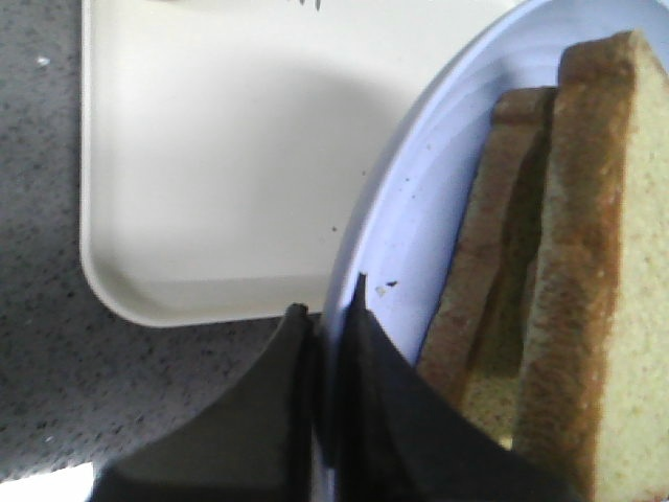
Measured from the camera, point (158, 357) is 221 millimeters away.
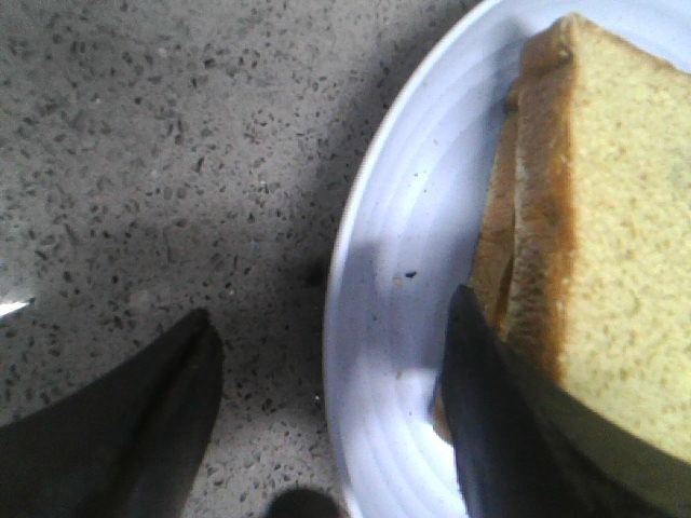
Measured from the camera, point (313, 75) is 156 millimeters away.
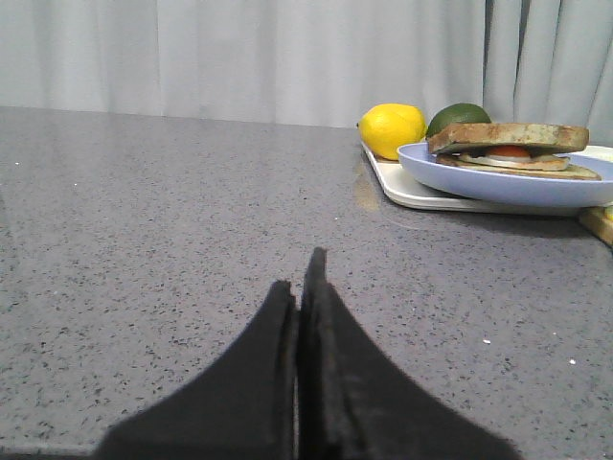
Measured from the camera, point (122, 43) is 720 millimeters away.
